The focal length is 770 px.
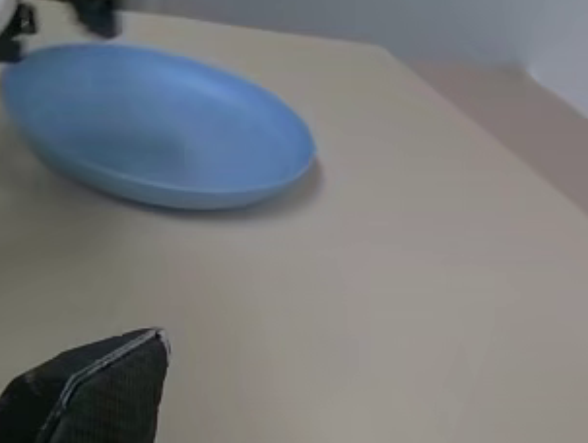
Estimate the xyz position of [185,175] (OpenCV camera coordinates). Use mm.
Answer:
(-64, -26, 470)

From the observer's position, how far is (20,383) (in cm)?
7.7

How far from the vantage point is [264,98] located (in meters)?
0.56

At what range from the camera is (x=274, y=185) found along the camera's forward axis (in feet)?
1.53

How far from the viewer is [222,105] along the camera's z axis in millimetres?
556

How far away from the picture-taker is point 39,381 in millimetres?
77

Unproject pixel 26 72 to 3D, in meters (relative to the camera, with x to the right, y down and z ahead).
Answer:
(-0.154, -0.085, 0.470)

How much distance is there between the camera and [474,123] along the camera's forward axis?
2.362 ft

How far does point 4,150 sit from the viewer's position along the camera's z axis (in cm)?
44.5

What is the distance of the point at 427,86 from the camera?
78.1 centimetres

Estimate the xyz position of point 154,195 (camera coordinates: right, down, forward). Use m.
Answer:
(-0.074, -0.013, 0.424)

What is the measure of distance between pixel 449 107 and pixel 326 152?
21.5 cm

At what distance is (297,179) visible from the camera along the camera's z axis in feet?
1.67
